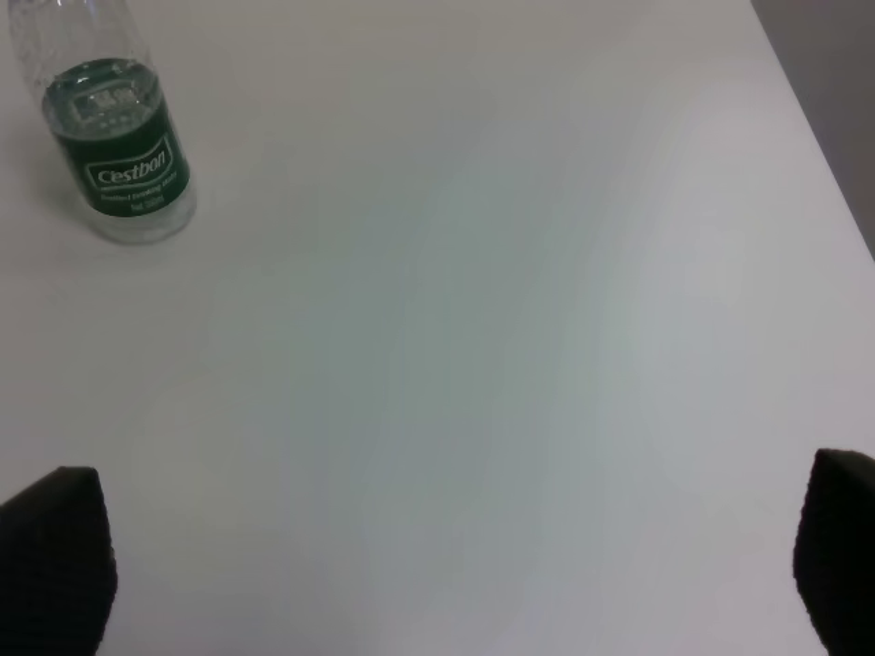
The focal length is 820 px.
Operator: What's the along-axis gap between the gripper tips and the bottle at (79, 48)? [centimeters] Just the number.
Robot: 24.9
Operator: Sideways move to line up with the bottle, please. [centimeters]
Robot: 14.4 left
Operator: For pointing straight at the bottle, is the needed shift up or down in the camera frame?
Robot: up
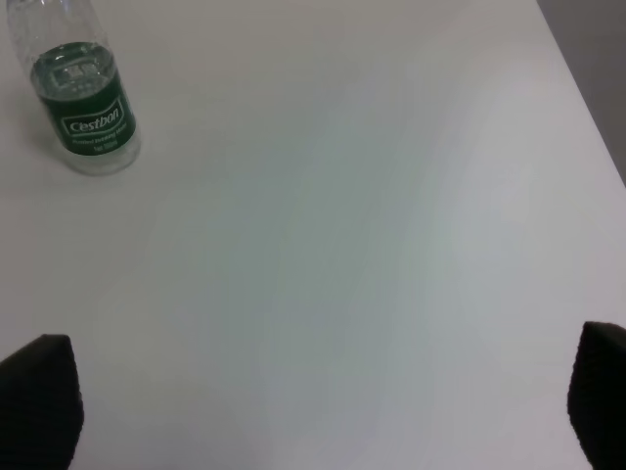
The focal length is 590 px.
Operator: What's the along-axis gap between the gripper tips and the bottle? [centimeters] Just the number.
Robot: 25.3
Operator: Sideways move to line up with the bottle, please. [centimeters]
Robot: 14.3 left
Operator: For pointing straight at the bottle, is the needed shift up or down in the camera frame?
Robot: up
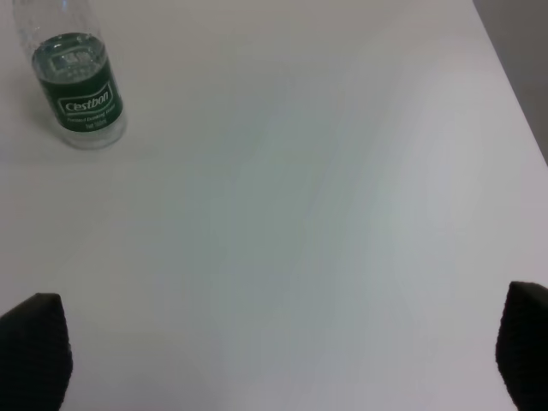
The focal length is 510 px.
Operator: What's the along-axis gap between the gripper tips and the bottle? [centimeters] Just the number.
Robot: 25.4
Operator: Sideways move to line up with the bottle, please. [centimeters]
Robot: 14.0 left
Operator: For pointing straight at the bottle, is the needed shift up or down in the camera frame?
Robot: up
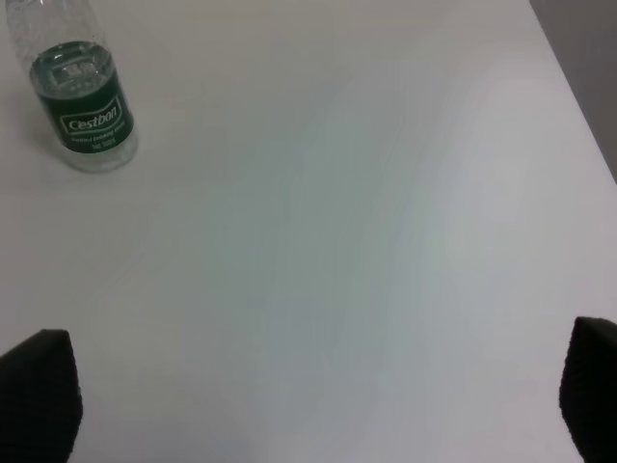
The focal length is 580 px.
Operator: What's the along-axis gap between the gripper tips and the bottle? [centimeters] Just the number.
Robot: 25.3
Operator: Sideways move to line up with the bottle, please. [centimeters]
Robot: 14.3 left
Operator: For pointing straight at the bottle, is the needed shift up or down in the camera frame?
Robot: up
